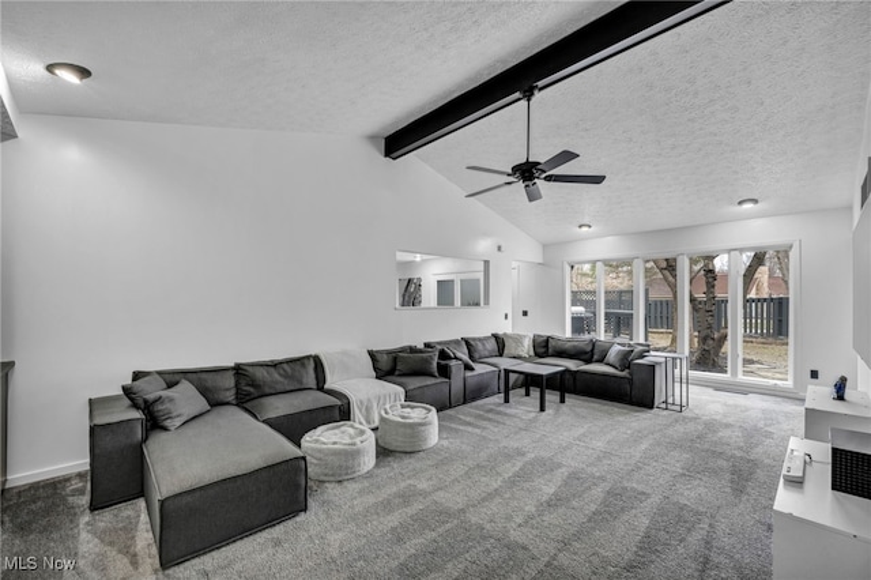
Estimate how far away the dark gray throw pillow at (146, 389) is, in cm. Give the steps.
Opposite edges: (129, 400), (158, 374)
Real size ≈ 29.9 cm
Apparent size = √((158 − 129)² + (400 − 374)²) = 39 px
Focal length ≈ 400 px
Distance = focal length × real size / apparent size = 400 × 29.9 / 39 = 306.7 cm
